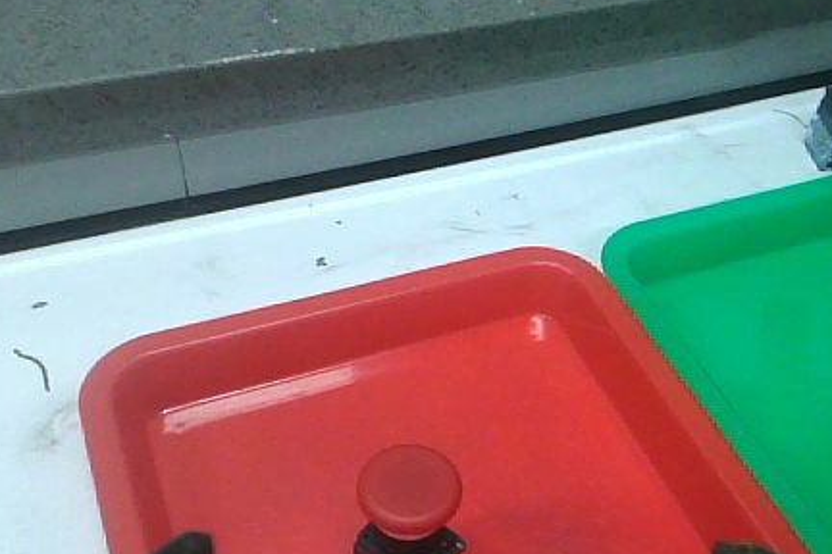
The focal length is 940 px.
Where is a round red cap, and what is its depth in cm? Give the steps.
Position in the image: (407, 483)
Edges: (375, 524), (443, 456)
Size in pixels = sqrt((443 - 375)**2 + (524 - 456)**2) = 96 px
Real size ~ 3.6 cm
Depth = focal length * real size / size in pixels = 940 * 3.6 / 96 = 35.2 cm
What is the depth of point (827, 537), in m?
0.405
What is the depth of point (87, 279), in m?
0.508
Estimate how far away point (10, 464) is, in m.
0.427
